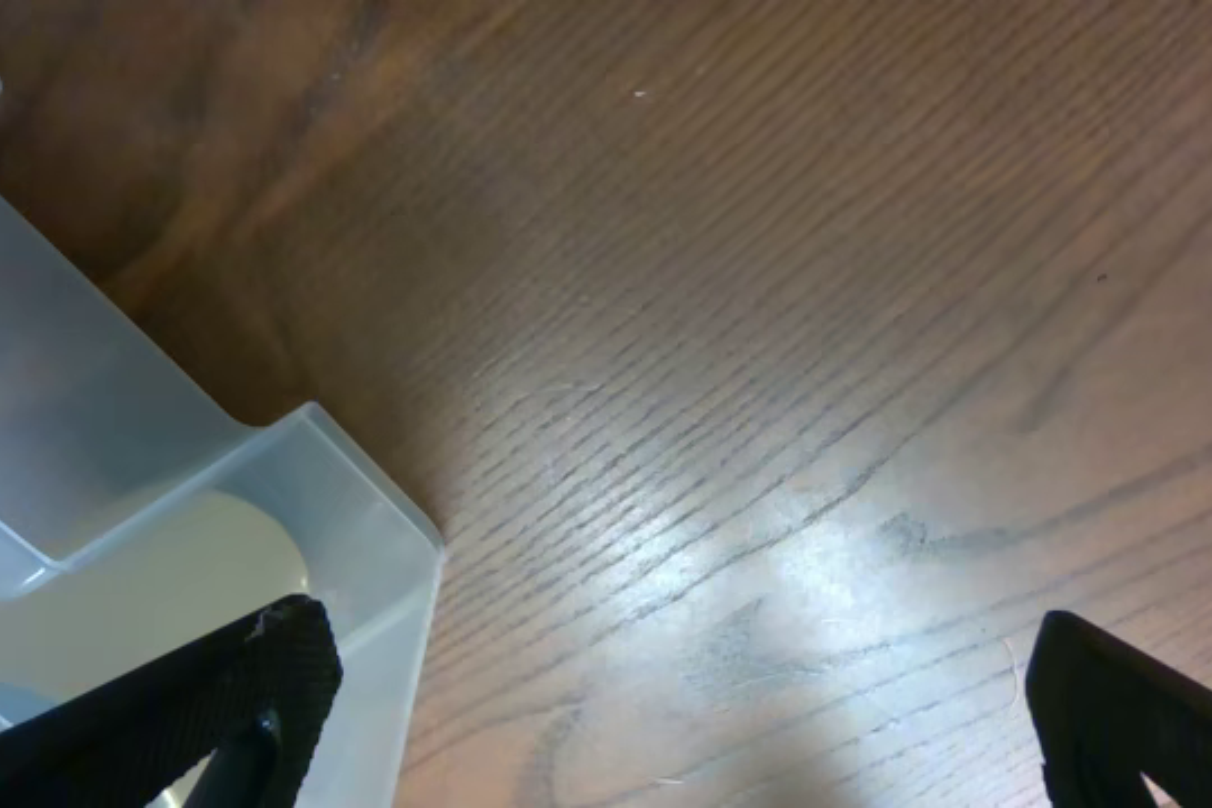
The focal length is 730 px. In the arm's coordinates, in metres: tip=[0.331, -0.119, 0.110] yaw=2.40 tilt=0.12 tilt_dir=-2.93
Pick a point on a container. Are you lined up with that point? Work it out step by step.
Container: at (102, 447)
Where the gripper would land: (643, 382)
Error right in the image ≈ -0.158 m
Error up in the image ≈ -0.019 m
Image right, in the arm's axes = (cos(yaw), sin(yaw)) = (cos(2.40), sin(2.40)) = (-0.737, 0.675)
Image up, in the arm's axes = (-sin(yaw), cos(yaw)) = (-0.675, -0.737)
Move = error right × image right + error up × image up = -0.158 × (-0.737, 0.675) + (-0.019) × (-0.675, -0.737) = (0.129, -0.093) m
New position = tip + move = (0.331, -0.119) + (0.129, -0.093) = (0.460, -0.212) m
Length of the move = √(0.129² + (-0.093)²) = 0.159 m
Lined up (within 0.02 m)? 0.159 ≥ 0.02, so no
